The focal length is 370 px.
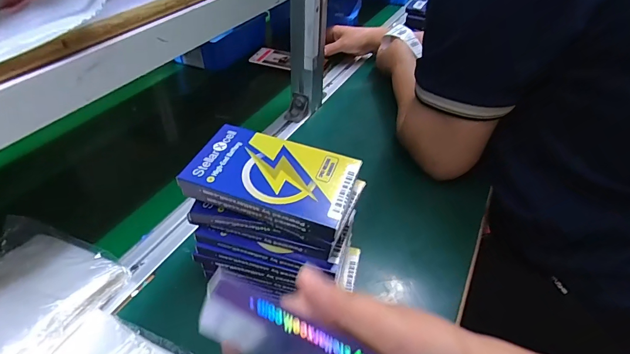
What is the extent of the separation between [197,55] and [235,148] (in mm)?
481

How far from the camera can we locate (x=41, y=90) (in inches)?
10.78

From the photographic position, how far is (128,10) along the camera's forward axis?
31.7cm

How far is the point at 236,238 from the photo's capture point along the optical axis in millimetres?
336

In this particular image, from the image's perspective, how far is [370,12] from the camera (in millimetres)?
1128

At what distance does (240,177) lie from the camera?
30.0 centimetres

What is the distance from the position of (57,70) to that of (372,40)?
588 millimetres

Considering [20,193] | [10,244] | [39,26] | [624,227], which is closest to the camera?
[39,26]

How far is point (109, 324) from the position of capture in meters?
0.336

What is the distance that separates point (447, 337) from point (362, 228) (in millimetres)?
516

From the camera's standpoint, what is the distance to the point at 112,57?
1.024 feet

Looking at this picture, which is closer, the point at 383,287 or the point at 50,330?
the point at 50,330

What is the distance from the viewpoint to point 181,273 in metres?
0.411

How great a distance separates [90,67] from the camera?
300 mm

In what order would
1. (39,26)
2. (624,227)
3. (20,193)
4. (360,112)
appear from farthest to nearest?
1. (360,112)
2. (20,193)
3. (624,227)
4. (39,26)

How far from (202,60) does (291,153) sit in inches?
19.60

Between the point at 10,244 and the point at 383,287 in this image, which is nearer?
the point at 10,244

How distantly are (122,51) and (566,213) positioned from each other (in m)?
0.545

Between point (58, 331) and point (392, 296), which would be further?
point (392, 296)

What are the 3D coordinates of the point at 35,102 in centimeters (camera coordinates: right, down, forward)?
(-20.5, -5.4, 27.3)

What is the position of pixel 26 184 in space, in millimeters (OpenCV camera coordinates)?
(-415, 11, 535)

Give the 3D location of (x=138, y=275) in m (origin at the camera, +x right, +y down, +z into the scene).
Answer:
(-0.188, 0.105, 0.394)
